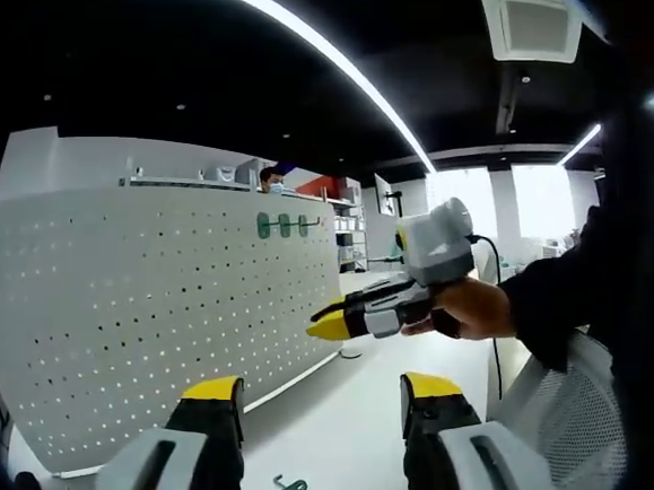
closer one? the surface at (220, 262) / the white pegboard seen at (159, 324)
A. the white pegboard seen at (159, 324)
B. the surface at (220, 262)
Answer: A. the white pegboard seen at (159, 324)
Estimate how far from the lens the surface at (243, 278) is.
A. 21.7cm
B. 59.2cm
C. 97.8cm
D. 35.8cm
Answer: D. 35.8cm
Say the depth of the surface at (313, 358).
A. 28.6cm
B. 47.7cm
Answer: B. 47.7cm
Depth estimate for the white table seen at (340, 435), please.
A. 26.2cm
B. 50.1cm
C. 13.7cm
D. 7.1cm
Answer: A. 26.2cm
Need the farther of the surface at (481, 224) and the surface at (216, 304) from the camera.
A. the surface at (481, 224)
B. the surface at (216, 304)
Answer: A. the surface at (481, 224)
